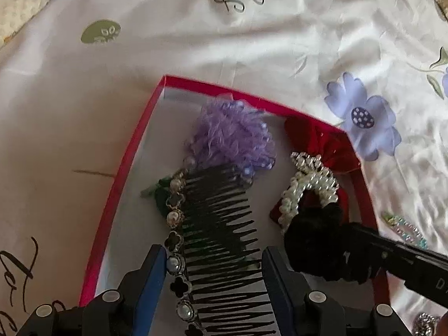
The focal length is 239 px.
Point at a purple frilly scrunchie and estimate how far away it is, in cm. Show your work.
Pixel: (229, 135)
Edges: (195, 129), (275, 153)
Size in the image = sqrt((275 - 195)^2 + (153 - 129)^2) = 84 px
Real size ≈ 6.9 cm
Depth = focal length * real size / size in the image = 239 * 6.9 / 84 = 19.6 cm
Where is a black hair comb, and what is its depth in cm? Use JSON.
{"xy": [224, 260], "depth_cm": 12.9}
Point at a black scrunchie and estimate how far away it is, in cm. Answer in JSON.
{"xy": [317, 238], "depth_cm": 14.5}
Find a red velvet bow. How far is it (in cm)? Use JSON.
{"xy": [324, 142], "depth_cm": 22.4}
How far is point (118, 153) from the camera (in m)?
0.178
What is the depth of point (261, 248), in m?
0.165
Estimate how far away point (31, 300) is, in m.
0.105
